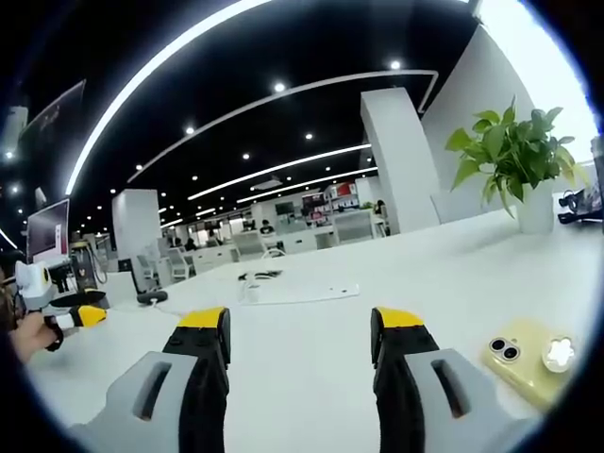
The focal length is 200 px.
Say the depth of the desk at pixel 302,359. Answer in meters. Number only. 0.189
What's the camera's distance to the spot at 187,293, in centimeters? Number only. 55.7
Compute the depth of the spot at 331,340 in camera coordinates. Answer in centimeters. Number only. 22.1
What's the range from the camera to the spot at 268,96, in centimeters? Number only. 241.0
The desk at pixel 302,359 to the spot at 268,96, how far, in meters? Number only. 3.019
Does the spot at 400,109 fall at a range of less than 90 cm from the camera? nope
